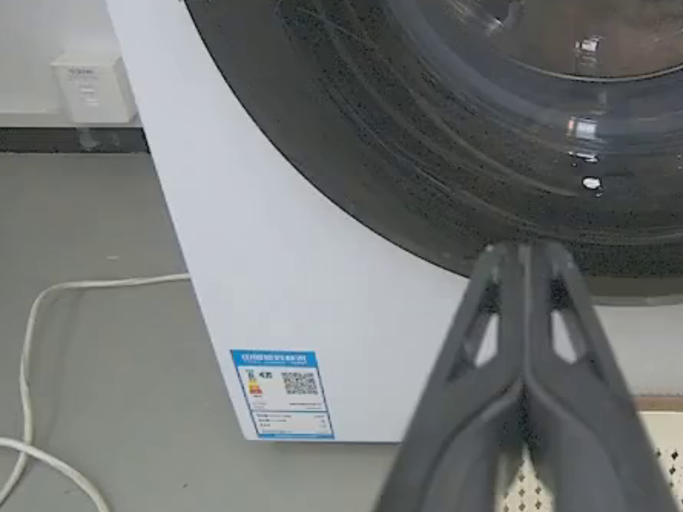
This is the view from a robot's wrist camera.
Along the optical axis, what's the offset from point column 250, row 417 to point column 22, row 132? 606 mm
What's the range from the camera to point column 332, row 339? 616 mm
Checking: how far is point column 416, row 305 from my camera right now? 577 mm
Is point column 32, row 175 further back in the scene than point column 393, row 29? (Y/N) Y
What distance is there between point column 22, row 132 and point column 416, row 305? 933 mm
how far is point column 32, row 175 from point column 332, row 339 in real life 801 mm
